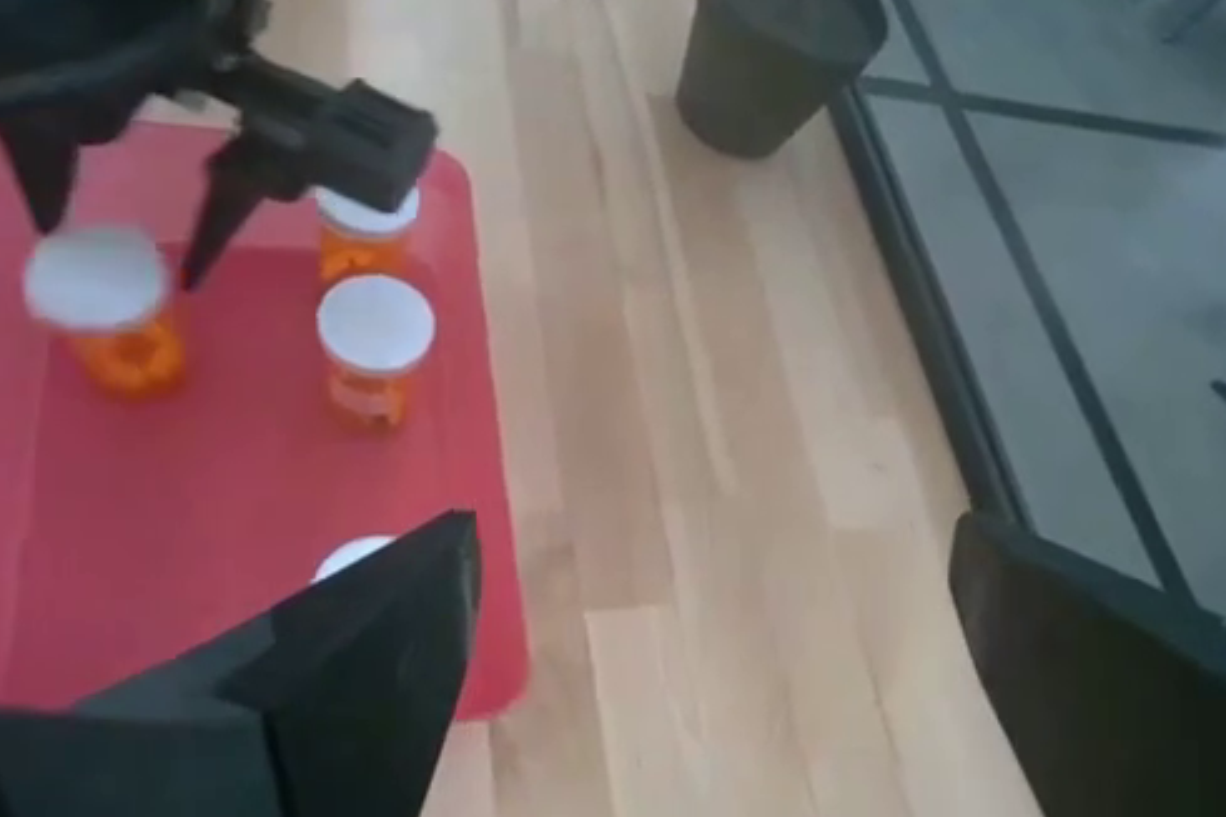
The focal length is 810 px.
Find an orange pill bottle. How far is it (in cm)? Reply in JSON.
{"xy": [99, 291], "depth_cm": 29.3}
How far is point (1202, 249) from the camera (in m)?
2.340
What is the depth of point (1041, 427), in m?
1.766
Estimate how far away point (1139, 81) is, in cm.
270.6
